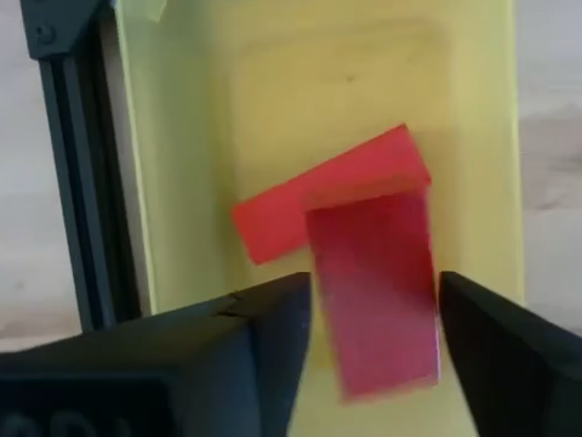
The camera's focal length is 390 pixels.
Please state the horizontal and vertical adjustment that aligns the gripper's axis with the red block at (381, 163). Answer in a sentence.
In gripper coordinates, pointing the fingers straight at the red block at (381, 163) calls for a shift of 0.008 m to the right and 0.021 m up.
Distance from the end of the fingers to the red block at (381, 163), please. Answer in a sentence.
The distance from the fingertips to the red block at (381, 163) is 0.077 m.
